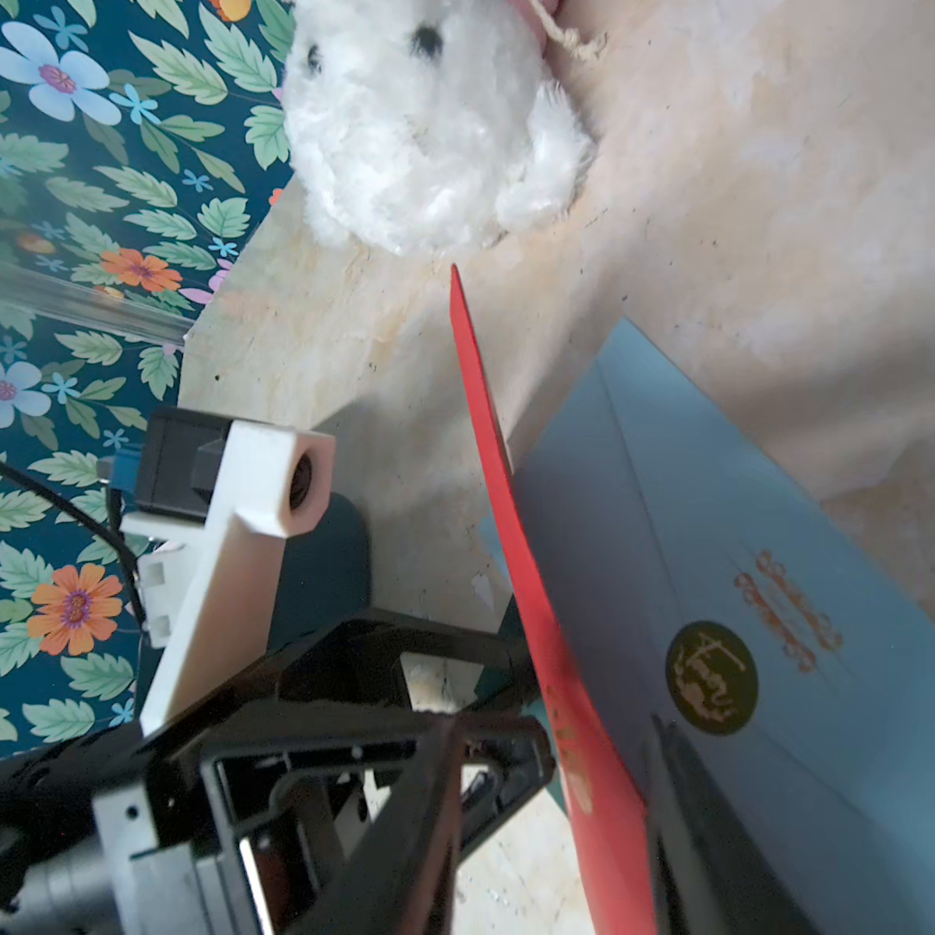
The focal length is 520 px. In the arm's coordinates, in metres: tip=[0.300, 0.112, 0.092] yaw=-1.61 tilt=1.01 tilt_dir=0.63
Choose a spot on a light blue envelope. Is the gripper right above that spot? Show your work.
Light blue envelope: pixel (817, 647)
Going straight down, the gripper lands at: (739, 700)
Error right in the picture ≈ 0.022 m
Error up in the picture ≈ 0.015 m
Picture right, in the arm's axes = (cos(yaw), sin(yaw)) = (cos(-1.61), sin(-1.61)) = (-0.039, -0.999)
Picture up, in the arm's axes = (-sin(yaw), cos(yaw)) = (0.999, -0.039)
Move = error right × picture right + error up × picture up = 0.022 × (-0.039, -0.999) + 0.015 × (0.999, -0.039) = (0.014, -0.023) m
New position = tip + move = (0.300, 0.112) + (0.014, -0.023) = (0.314, 0.089) m
Length of the move = √(0.014² + (-0.023)²) = 0.027 m
Lined up (within 0.02 m)? 0.027 ≥ 0.02, so no
